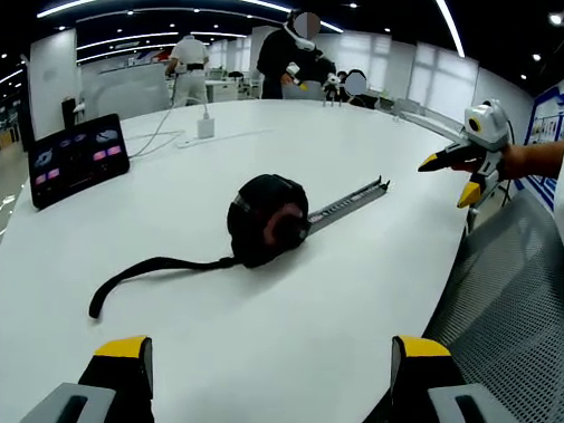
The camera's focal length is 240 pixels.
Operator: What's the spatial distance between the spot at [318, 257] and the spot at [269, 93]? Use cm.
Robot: around 149.5 cm
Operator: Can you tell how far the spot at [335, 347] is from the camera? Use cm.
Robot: around 17.1 cm
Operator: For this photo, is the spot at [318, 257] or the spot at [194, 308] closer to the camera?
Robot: the spot at [194, 308]
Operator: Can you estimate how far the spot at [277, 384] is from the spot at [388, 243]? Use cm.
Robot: around 23.1 cm
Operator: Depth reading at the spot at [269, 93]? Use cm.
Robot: around 147.4 cm
